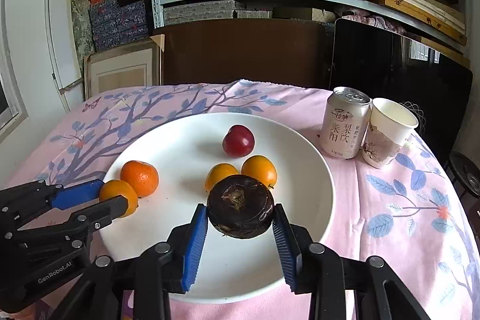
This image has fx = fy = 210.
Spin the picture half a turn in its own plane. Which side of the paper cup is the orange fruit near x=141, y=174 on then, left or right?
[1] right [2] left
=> 1
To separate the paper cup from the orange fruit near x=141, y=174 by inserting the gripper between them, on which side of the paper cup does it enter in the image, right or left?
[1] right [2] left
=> 2
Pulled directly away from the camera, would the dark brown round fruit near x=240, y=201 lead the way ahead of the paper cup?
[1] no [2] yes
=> 1
